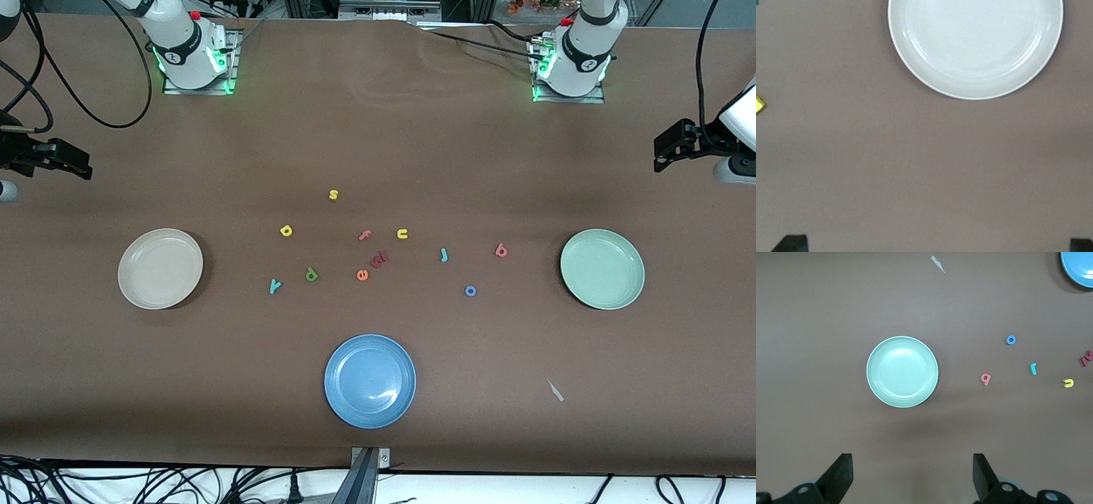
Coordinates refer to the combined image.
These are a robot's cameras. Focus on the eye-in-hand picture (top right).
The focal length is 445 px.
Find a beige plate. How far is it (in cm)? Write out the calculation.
Position in the image: (976, 10)
Endpoints: (887, 12), (1063, 12)
Size in the image = 1063 - 887 = 176 px
True size: about 20.1 cm
Depth = focal length * true size / size in the image = 445 * 20.1 / 176 = 50.8 cm
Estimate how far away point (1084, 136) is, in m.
0.566
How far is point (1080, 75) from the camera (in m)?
0.546
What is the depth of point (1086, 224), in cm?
59.7
